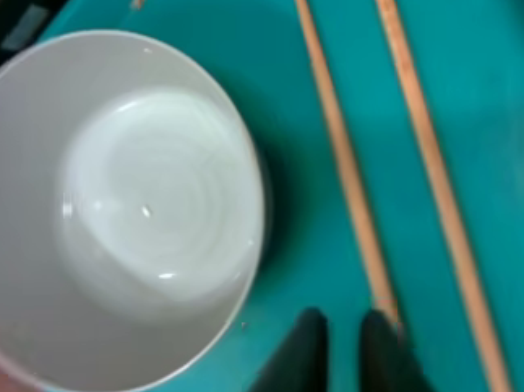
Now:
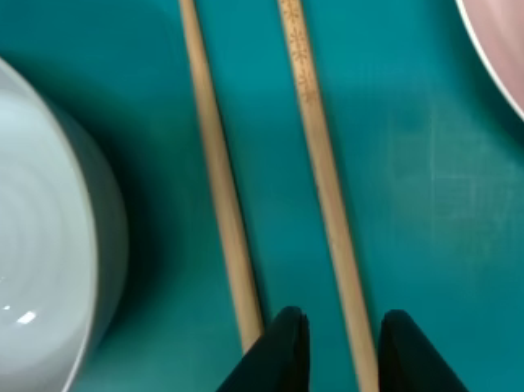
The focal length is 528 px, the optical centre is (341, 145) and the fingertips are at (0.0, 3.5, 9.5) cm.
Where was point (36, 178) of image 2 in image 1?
[203, 154]
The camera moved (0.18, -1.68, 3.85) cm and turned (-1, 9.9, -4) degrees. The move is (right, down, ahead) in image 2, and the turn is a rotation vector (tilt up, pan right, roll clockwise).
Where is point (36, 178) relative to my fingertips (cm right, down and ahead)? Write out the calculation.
Same point in image 1: (203, 154)
Lens distortion: small
Without the rotation = (203, 154) rotated by (1, -9.9, 4) degrees = (100, 131)
Disparity in x = 100 − 36 = 64 px
Pixels from centre = 100 − 341 = -241 px
Depth = (focal length × move right − pixels from centre × move ahead) / disparity = (528 × 0.18 − (-241) × 3.85) / 64 = (95.04 − (-927.85)) / 64 = 1022.89 / 64 = 16.0 cm
Right of the camera = (x − centre x) × depth / focal length = (36 − 341) × 16.0 / 528 = -9.2 cm
Down from the camera = (y − centre y) × depth / focal length = (178 − 145) × 16.0 / 528 = 1.0 cm
From the fingertips = (right, down, depth) − fingertips = (-9.2, 1.0, 16.0) − (0.0, 3.5, 9.5) = (-9.2, -2.5, 6.5) cm
If I closed now, would that point be between the fingertips? no
